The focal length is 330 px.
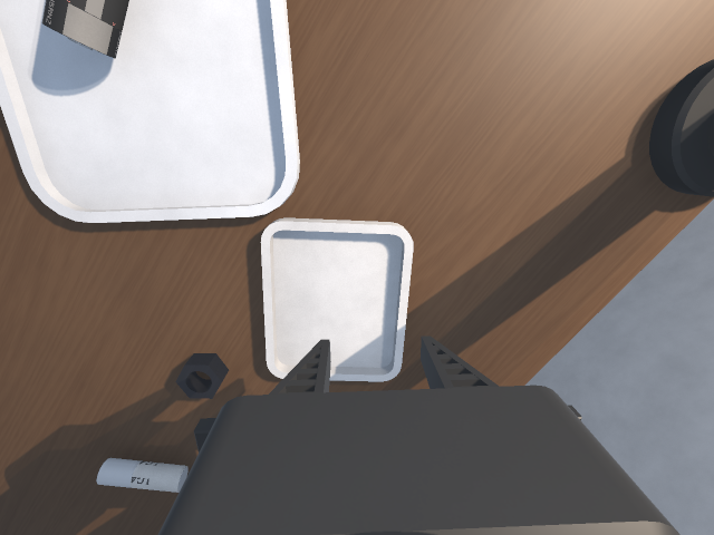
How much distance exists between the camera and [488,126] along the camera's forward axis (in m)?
0.23

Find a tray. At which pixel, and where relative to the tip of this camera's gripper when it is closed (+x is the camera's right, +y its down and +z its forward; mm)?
(336,294), offset (-25, -17, 107)

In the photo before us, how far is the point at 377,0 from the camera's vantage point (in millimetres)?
204

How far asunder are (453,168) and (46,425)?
41.2 cm

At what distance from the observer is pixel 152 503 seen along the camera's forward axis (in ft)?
1.09

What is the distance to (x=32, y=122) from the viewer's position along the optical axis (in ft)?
0.72

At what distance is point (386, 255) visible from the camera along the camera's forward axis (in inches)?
9.95

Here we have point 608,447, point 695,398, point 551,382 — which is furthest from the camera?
point 551,382

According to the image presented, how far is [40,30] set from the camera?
0.20 meters

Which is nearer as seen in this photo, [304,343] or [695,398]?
[304,343]

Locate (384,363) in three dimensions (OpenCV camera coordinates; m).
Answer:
(0.023, 0.082, 0.283)

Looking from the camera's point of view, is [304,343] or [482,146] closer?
[482,146]

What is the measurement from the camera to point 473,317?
27.4cm

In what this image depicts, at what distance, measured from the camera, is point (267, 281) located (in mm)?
246

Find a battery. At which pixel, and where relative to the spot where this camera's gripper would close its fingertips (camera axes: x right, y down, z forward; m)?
(142,475), offset (-0.200, 0.148, 0.142)

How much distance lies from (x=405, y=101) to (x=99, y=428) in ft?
1.24

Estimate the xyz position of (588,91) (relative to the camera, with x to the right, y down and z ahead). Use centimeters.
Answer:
(15.5, -11.8, 22.3)

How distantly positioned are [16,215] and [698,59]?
1.578 ft

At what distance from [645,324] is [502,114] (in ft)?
1.82

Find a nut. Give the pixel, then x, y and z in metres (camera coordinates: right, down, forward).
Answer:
[198, 382], at (-0.134, 0.097, 0.280)
